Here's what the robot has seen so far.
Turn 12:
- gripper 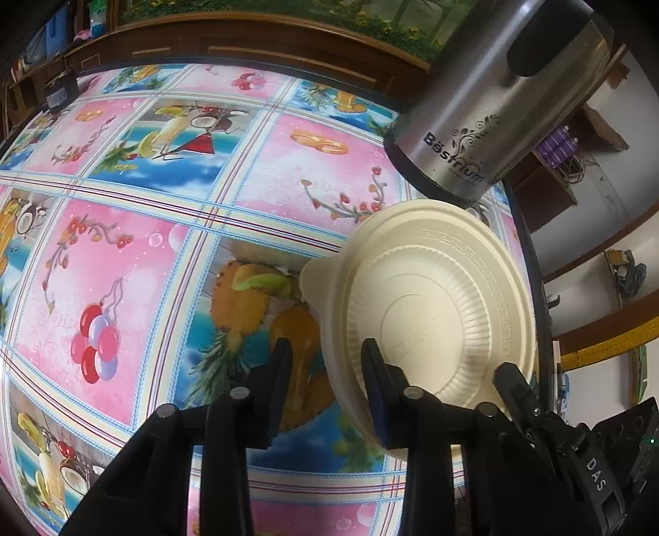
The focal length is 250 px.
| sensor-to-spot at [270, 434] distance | 0.07 m |
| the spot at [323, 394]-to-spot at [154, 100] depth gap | 0.04 m |
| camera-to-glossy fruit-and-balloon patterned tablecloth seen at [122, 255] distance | 0.12 m |
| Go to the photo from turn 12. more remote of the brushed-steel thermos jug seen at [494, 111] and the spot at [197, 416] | The brushed-steel thermos jug seen at [494, 111] |
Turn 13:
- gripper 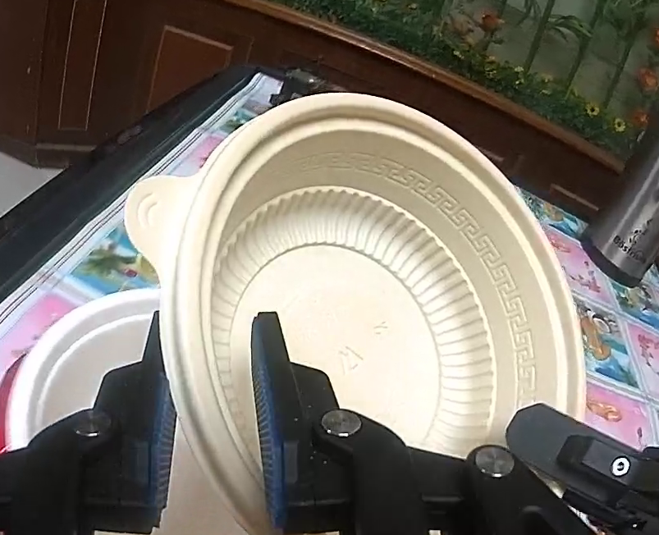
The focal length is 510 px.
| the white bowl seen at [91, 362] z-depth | 0.17 m |
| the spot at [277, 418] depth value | 0.09 m |
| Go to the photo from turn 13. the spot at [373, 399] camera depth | 0.16 m |
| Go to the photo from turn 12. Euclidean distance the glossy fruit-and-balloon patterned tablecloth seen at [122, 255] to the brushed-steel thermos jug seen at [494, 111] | 0.27 m |
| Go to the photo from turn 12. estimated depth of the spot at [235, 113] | 0.19 m |
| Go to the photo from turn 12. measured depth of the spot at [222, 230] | 0.14 m |
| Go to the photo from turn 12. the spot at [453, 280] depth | 0.16 m |
